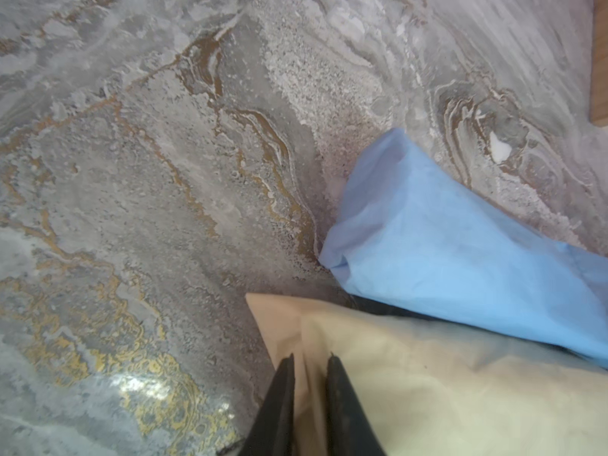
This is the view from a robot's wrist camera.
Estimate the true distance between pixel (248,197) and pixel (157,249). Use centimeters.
approx. 4.7 cm
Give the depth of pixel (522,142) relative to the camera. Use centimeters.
approx. 18.2 cm
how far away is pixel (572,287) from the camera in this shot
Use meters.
approx. 0.113 m
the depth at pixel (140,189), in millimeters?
approx. 120 mm
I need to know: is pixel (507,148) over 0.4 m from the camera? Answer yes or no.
no
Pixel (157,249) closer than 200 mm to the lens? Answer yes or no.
yes
